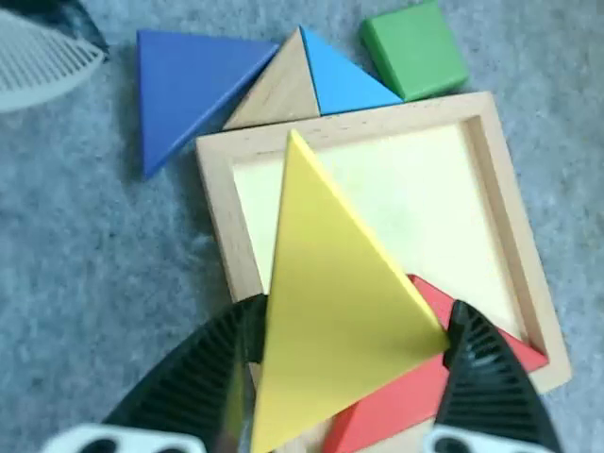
Prompt: i need the depth for the light blue triangle @ (335,79)
Give it in inches. Number only.
Response: 5.9

Prompt: Relative to the camera, is the large yellow triangle @ (330,302) nearer than the green square @ (415,48)? (Y/N)
Response: Y

Prompt: Any idea how far the dark blue triangle @ (190,71) is from the light blue triangle @ (335,79) (inches)? Number only.
Response: 1.9

Prompt: which one closer to camera, the surface at (492,430) or the square wooden tray @ (215,209)?
Response: surface at (492,430)

Prompt: How far is the large yellow triangle @ (330,302) away from the square wooden tray @ (215,209) (inches)? Number only.
Response: 2.0

